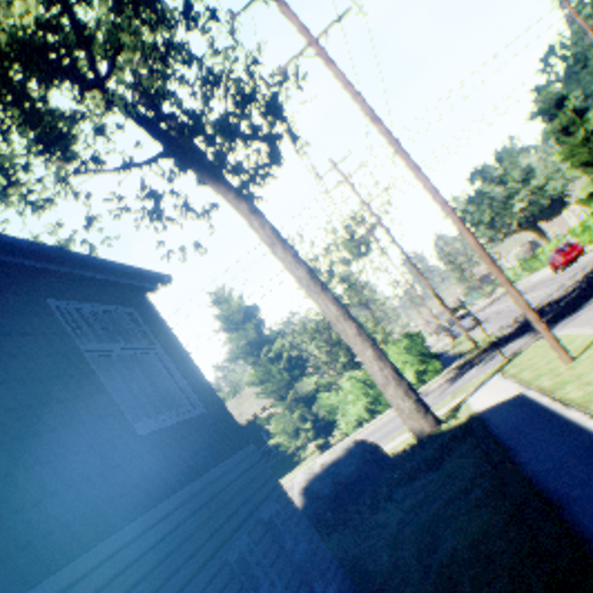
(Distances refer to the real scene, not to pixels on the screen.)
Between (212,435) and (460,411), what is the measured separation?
11164mm

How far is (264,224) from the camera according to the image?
20.7m

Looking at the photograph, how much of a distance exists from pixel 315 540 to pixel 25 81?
1475 centimetres

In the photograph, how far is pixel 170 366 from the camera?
11.1m

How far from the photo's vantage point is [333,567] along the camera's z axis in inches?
450

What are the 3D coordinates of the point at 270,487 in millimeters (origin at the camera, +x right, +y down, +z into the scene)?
(-456, 3118, 11382)

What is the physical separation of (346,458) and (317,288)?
4.76 metres

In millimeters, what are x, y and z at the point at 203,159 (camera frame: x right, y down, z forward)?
(-2917, -4010, 21830)

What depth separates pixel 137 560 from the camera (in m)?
6.27

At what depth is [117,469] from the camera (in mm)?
7135

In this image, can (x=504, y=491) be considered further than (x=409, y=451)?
No

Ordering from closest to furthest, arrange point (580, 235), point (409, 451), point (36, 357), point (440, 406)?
point (36, 357) → point (409, 451) → point (440, 406) → point (580, 235)

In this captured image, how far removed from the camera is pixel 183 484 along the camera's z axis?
8389 mm

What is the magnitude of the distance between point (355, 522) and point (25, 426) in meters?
9.77

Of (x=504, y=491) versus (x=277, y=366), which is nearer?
(x=504, y=491)

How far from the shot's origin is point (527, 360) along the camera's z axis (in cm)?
2078

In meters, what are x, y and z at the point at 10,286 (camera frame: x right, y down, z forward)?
(-3.31, -0.11, 7.84)

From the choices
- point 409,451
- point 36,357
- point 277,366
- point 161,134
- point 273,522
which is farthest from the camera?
point 277,366

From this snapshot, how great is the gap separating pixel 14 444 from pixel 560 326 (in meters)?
21.0

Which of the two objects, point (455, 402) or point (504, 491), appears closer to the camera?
point (504, 491)

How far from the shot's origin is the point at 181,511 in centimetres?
783

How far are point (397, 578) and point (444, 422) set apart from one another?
9.40 metres

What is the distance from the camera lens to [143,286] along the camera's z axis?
12146mm
